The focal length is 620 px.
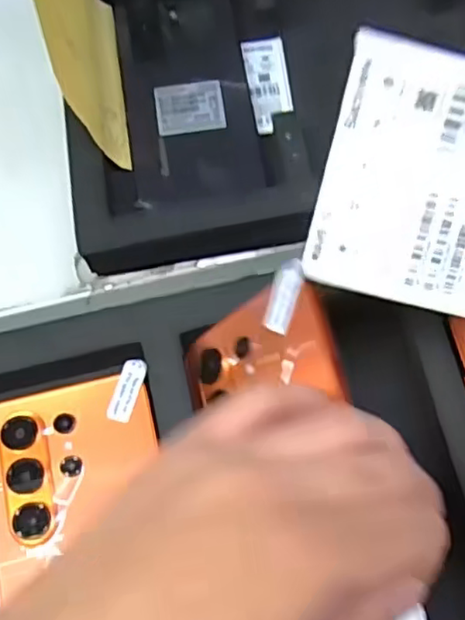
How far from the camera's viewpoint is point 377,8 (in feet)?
1.481

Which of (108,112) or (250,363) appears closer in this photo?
(250,363)

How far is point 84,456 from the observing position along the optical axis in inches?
10.63

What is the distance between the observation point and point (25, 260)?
39.1 centimetres

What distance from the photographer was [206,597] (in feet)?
0.464

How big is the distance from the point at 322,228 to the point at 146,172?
18.0cm

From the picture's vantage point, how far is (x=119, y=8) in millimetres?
450

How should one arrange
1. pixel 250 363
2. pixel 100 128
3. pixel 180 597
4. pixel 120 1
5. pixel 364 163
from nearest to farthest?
pixel 180 597
pixel 364 163
pixel 250 363
pixel 100 128
pixel 120 1

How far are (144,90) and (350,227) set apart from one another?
22.8 centimetres

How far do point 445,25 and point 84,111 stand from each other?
246 mm

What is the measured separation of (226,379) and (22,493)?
0.101 meters

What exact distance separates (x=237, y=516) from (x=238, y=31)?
1.225 feet

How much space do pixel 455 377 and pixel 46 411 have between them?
0.181 meters

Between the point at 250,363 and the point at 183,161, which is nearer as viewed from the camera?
the point at 250,363

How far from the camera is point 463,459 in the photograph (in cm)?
24.6

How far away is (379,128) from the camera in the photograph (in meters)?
0.235

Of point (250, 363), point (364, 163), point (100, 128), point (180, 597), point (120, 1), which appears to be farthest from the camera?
point (120, 1)

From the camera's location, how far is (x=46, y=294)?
14.68 inches

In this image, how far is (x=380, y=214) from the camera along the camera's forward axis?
0.234 metres

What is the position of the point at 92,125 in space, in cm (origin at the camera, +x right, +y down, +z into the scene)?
(-7.7, -9.9, 37.7)

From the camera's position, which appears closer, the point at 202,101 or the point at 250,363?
the point at 250,363

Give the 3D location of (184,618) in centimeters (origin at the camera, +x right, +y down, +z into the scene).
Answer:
(-1.2, 7.5, 14.1)

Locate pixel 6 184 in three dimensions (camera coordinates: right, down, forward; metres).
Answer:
(-0.141, -0.074, 0.418)
